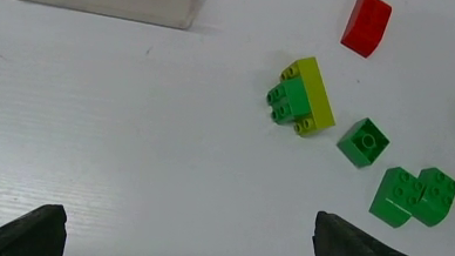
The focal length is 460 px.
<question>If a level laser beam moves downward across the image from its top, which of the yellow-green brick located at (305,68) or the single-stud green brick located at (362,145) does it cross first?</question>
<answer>the yellow-green brick</answer>
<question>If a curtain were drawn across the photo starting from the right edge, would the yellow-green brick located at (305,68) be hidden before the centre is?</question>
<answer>yes</answer>
